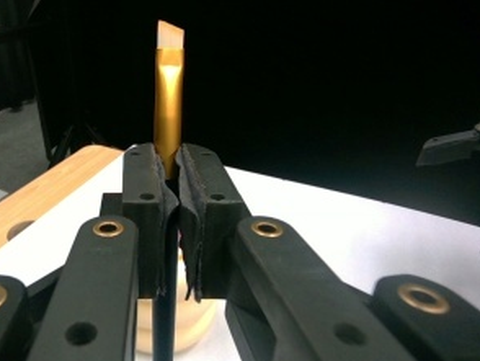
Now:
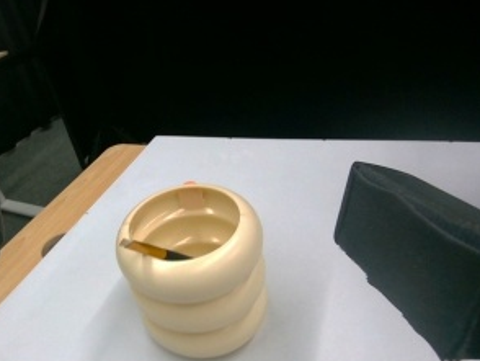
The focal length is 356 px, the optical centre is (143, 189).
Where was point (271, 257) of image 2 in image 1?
hidden
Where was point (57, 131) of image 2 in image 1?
[27, 116]
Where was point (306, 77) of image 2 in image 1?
[275, 117]
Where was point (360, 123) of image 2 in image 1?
[313, 168]
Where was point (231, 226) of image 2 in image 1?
hidden
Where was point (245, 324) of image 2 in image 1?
[195, 328]
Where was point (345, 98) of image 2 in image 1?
[305, 144]
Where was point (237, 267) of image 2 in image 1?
hidden
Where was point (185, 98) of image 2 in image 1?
hidden
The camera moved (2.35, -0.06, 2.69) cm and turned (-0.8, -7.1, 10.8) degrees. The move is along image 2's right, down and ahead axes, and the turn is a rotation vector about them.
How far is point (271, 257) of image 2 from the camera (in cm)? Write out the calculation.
In image 1: hidden, so can't triangulate
Depth ≈ 33.1 cm
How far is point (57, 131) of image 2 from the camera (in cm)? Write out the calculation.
In image 1: (27, 116)
Lens distortion: small
Corrected for the turn = (27, 116) rotated by (0.8, 7.1, -10.8) degrees = (62, 132)
Parallax in x = 62 − 57 = 5 px, too small to triangulate
Depth ≈ 259.7 cm
